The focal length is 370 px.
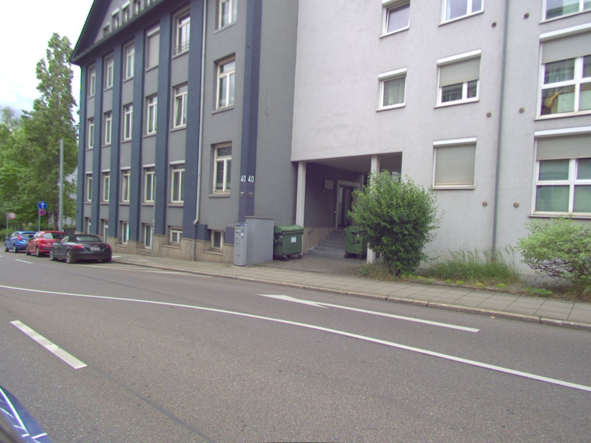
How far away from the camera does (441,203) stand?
40.5ft

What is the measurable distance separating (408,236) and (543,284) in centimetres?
349

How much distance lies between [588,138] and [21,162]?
174 ft

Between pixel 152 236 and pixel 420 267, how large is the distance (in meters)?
14.6

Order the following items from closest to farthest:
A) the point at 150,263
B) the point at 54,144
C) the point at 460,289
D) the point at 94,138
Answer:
the point at 460,289 → the point at 150,263 → the point at 94,138 → the point at 54,144

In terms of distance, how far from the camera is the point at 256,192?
51.1ft

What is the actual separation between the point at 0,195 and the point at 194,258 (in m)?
38.2

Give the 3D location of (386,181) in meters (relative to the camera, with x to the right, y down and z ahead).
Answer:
(2.78, -1.18, 11.21)

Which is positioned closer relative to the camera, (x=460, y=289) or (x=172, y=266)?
(x=460, y=289)

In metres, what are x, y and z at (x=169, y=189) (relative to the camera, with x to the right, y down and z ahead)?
(-6.62, -1.64, 19.48)

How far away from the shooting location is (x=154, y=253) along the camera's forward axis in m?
19.8

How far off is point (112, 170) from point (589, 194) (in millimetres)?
24299

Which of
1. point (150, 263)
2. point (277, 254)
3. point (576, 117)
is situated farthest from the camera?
point (150, 263)

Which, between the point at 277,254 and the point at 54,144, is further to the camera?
the point at 54,144

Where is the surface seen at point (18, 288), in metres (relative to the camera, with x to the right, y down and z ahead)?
(-6.95, 1.63, 9.37)

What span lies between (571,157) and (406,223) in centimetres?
483

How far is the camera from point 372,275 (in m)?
11.1

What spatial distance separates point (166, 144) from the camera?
19.4 meters

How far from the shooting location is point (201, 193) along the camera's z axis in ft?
57.0

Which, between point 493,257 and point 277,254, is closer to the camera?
point 493,257

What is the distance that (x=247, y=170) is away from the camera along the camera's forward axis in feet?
49.3

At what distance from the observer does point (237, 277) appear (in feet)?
39.3

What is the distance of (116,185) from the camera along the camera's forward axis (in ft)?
76.8
